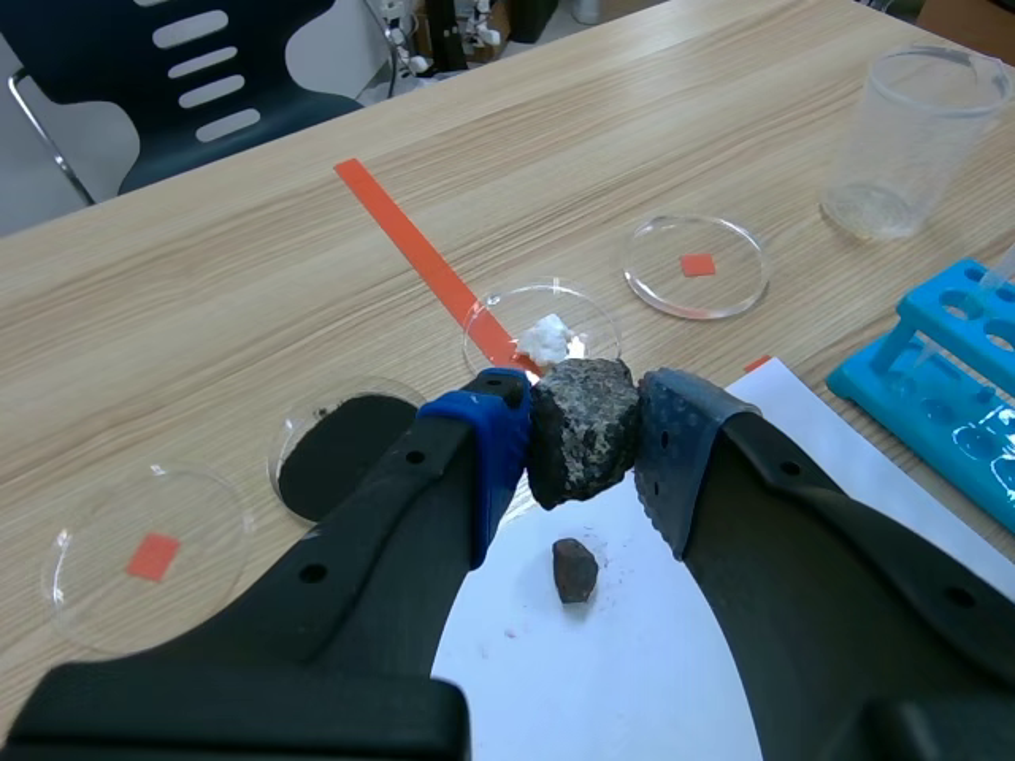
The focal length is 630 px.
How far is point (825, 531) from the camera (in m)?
0.085
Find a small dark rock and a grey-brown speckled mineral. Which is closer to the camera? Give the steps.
Small dark rock: at (576, 569), depth: about 26.4 cm
Grey-brown speckled mineral: at (582, 444), depth: about 13.4 cm
Depths: 13.4 < 26.4
Closer: grey-brown speckled mineral
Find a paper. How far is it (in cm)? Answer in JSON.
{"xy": [628, 674], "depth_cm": 25.6}
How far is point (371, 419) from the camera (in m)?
0.331
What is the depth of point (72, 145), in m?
0.881
